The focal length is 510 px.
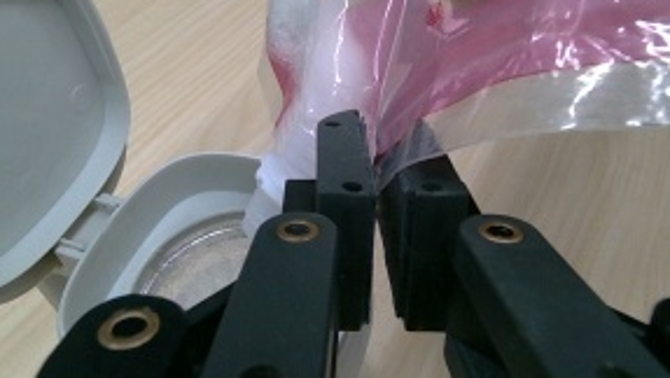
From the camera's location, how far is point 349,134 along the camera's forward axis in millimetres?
108

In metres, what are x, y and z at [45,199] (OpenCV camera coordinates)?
(-0.079, 0.003, 0.138)

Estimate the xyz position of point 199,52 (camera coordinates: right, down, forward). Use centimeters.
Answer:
(-10.0, -10.1, 36.7)

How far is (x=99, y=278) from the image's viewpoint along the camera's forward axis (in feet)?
0.454

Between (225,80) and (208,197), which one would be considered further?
(225,80)

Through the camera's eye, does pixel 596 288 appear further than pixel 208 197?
Yes

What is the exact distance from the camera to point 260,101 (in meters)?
0.331

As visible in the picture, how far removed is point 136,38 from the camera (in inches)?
15.01

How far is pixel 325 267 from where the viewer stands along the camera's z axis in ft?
0.227

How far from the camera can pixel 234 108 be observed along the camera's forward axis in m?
0.327

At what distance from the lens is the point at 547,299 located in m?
0.063

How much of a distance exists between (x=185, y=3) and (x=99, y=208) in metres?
0.314

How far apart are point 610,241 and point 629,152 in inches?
2.72

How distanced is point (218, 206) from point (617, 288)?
0.619 feet

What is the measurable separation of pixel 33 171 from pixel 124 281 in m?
0.039

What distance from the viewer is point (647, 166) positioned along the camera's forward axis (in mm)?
285

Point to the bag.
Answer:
[540, 5]
